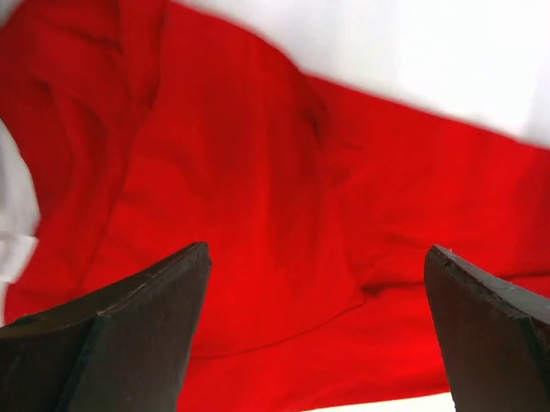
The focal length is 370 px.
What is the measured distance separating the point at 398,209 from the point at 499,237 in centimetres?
11.9

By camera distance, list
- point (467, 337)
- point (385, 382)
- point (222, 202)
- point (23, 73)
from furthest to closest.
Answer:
point (385, 382), point (222, 202), point (23, 73), point (467, 337)

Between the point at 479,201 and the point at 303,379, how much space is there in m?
0.205

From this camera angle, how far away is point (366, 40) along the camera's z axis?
24.2cm

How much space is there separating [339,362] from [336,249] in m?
0.099

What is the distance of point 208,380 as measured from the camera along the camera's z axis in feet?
0.851

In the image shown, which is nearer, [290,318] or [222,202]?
[222,202]

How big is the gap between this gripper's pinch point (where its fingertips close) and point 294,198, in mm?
102

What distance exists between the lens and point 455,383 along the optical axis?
110 millimetres

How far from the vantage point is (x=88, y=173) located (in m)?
0.206

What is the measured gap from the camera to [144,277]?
0.110 meters

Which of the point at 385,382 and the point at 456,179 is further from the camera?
the point at 385,382

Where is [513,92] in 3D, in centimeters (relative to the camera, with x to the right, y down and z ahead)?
(19.9, -9.5, 28.9)

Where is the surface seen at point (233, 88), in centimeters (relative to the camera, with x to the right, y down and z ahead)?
(-2.3, -6.7, 21.6)

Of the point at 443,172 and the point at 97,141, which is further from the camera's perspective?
the point at 443,172

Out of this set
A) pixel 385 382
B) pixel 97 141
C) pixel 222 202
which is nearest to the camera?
pixel 97 141

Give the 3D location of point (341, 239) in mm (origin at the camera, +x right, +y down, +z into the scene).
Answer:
(48, 24, 265)

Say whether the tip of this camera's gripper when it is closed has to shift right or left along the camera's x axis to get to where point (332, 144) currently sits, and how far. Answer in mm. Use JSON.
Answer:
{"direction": "right", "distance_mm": 23}

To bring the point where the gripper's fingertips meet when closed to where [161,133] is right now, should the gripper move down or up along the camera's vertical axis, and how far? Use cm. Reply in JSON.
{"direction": "up", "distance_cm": 6.0}

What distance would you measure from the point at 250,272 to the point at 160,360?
0.143 m

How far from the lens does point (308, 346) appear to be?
0.279 m

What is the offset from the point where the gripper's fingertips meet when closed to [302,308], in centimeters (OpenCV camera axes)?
(0.5, 5.5, 11.9)

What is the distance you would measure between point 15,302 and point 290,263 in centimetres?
15.6

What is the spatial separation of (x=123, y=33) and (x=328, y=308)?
0.707 ft

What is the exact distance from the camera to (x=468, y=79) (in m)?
0.273

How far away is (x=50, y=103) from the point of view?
190mm

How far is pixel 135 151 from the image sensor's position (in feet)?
0.695
